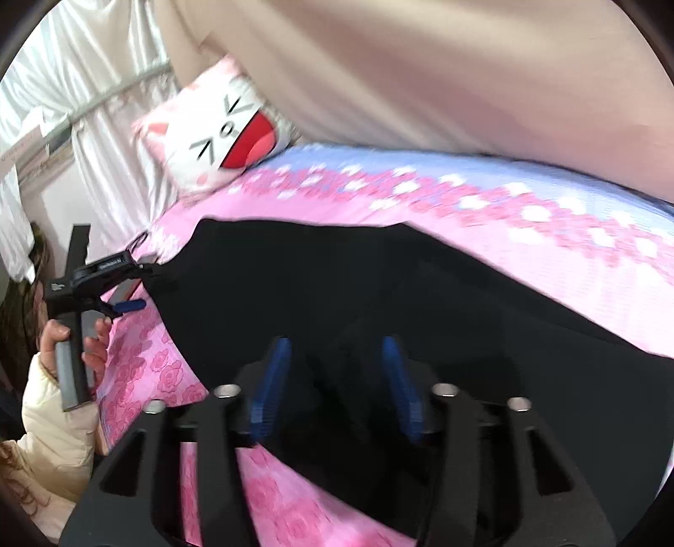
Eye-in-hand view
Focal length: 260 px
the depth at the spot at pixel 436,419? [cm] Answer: Looks like 6.5 cm.
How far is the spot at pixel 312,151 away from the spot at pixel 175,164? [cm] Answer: Around 36.7 cm.
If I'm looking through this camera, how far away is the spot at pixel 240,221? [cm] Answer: The camera is 38.2 cm from the spot at pixel 240,221.
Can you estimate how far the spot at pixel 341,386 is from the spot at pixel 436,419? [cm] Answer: It comes to 11.5 cm.
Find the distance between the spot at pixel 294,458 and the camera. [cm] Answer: 14.0 cm or so.
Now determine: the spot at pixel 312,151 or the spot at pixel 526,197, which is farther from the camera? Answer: Farther: the spot at pixel 312,151
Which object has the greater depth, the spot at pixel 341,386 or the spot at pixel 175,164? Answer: The spot at pixel 175,164 is further.
